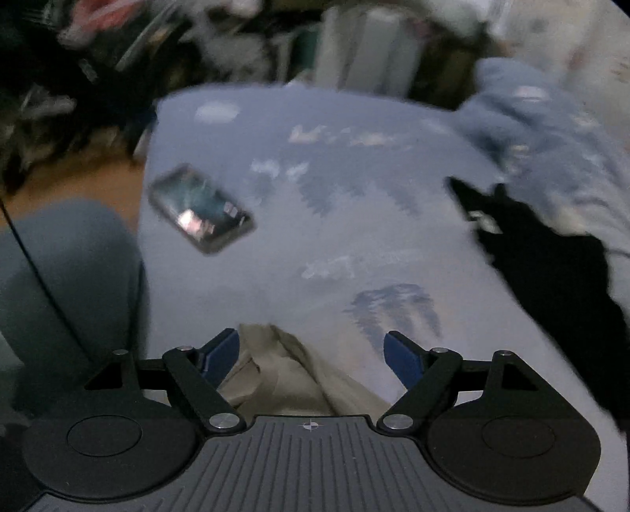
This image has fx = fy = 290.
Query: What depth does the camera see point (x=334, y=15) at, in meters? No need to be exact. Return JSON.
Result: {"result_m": 0.89}
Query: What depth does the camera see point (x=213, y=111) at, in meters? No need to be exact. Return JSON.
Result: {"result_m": 0.52}
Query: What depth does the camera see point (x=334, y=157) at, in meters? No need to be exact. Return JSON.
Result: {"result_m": 0.48}
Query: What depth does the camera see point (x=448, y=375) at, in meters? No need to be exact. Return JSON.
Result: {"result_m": 0.07}
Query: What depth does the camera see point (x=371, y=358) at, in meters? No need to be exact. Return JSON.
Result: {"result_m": 0.27}
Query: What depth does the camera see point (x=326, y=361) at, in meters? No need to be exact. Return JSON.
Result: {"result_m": 0.26}
